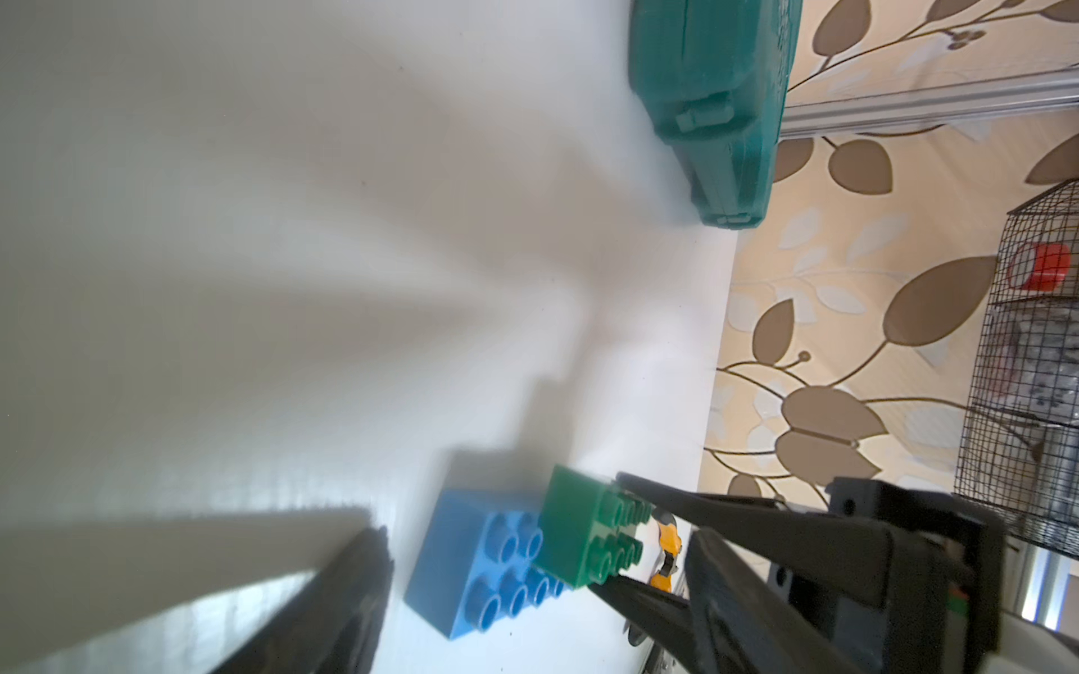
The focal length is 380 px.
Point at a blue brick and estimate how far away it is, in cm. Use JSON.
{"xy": [474, 583], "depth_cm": 10.4}
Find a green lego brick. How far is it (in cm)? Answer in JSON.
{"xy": [590, 515], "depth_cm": 12.8}
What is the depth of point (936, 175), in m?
0.537
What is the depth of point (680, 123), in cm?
19.4
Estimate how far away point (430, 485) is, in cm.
11.1
